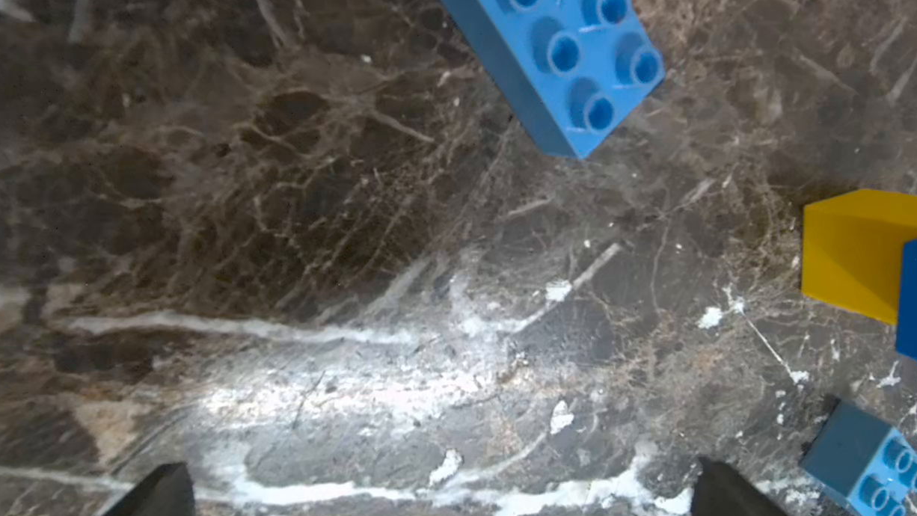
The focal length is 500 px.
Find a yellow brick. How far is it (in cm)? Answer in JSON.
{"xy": [859, 225], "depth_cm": 16.1}
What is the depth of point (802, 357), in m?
0.19
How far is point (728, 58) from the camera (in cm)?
15.7
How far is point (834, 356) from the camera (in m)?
0.20
